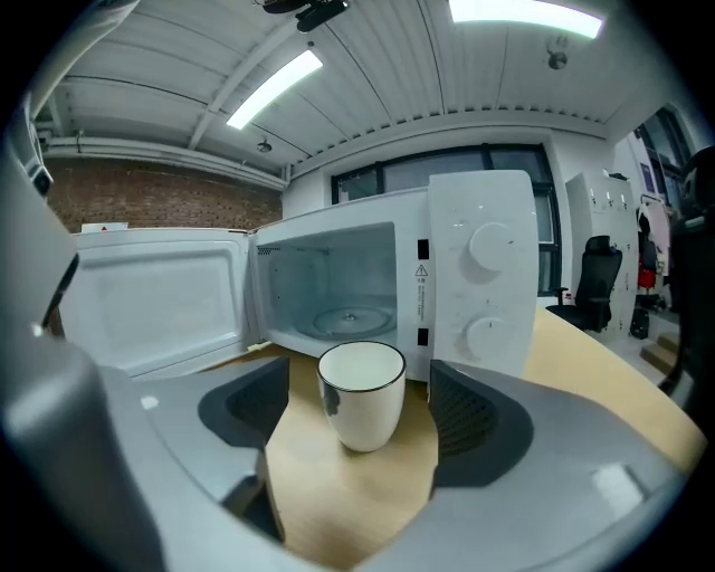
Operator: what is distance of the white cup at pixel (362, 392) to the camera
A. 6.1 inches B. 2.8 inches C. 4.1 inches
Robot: C.
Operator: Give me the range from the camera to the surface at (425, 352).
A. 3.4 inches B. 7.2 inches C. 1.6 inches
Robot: B.
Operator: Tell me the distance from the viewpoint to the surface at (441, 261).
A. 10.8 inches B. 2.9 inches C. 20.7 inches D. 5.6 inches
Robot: D.
